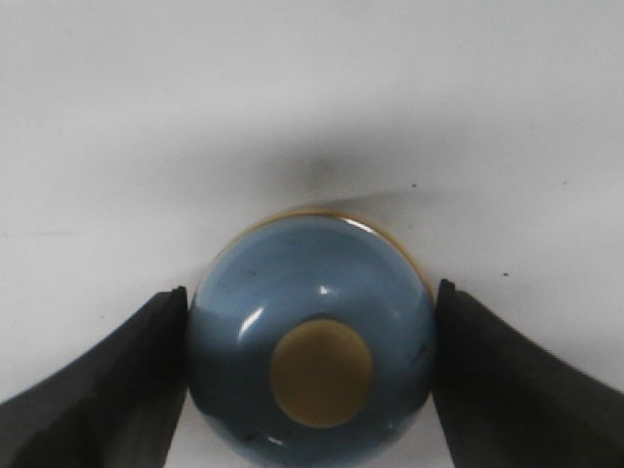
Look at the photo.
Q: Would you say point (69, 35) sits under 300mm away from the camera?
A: yep
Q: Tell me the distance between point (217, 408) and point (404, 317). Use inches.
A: About 1.6in, straight-line.
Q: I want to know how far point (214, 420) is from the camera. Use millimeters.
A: 102mm, roughly.
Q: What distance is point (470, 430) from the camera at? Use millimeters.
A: 97mm, roughly.
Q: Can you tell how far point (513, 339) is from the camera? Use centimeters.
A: That's 9.0cm.
